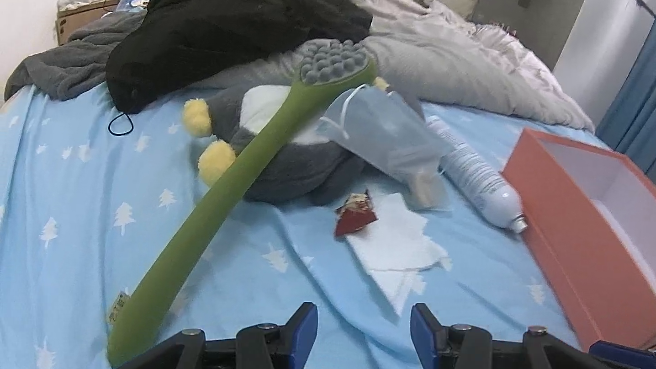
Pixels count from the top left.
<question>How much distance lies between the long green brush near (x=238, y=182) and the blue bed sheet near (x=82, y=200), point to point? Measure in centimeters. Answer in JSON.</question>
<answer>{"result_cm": 23.0}</answer>
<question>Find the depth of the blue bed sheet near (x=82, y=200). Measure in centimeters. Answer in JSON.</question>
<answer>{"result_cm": 31.2}</answer>
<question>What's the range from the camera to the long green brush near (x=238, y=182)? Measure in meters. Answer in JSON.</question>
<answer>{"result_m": 0.297}</answer>
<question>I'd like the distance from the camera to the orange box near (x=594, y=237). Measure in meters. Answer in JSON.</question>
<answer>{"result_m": 0.331}</answer>
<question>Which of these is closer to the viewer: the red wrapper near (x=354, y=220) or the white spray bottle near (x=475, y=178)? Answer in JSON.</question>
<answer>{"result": "red wrapper"}</answer>
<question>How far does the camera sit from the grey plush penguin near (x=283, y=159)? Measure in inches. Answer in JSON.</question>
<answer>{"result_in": 13.3}</answer>
